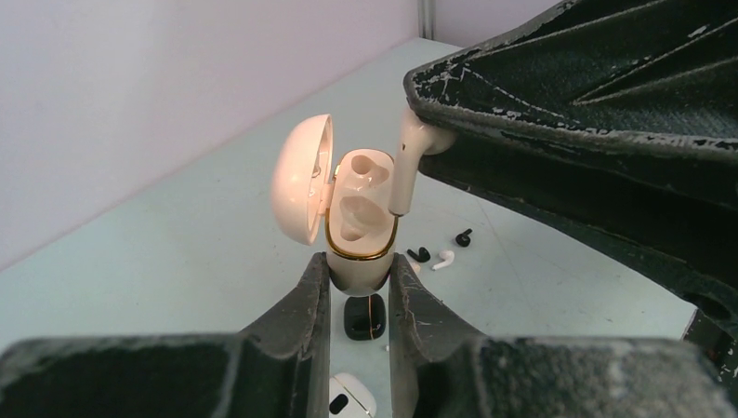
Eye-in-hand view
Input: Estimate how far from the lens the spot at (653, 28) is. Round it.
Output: 8 cm
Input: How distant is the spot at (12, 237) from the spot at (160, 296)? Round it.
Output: 27 cm
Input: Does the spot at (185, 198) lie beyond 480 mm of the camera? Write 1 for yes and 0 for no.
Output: 1
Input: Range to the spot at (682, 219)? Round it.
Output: 8 cm
